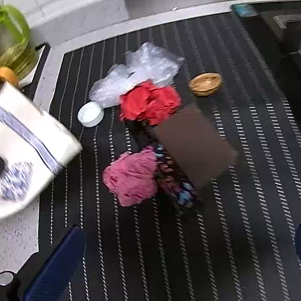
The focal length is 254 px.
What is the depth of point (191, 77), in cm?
31.3
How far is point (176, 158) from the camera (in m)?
0.232
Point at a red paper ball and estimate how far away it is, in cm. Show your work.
Position in the image: (149, 102)
Edge pixels: (146, 122), (154, 83)
Apparent span = √((154 - 146)² + (122 - 83)²) = 40 px
Actual span ≈ 4.1 cm
Distance = focal length · actual span / apparent span = 254 · 4.1 / 40 = 26.0 cm
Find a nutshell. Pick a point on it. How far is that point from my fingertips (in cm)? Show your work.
Where the fingertips would meet: pixel (190, 224), depth ≈ 12.9 cm
Nutshell: pixel (206, 83), depth ≈ 28.9 cm
Forward = object depth - fingertip depth = 28.9 - 12.9 = 16.0 cm
Right of the fingertips ≈ 2.0 cm
Down from the fingertips ≈ -12.1 cm
Total distance = √(forward² + right² + down²) = √(16.0² + 2.0² + (-12.1)²) = 20.2 cm
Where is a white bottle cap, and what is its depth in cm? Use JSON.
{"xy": [90, 114], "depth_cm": 29.1}
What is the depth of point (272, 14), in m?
0.351
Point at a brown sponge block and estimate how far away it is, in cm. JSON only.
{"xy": [195, 145], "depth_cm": 23.5}
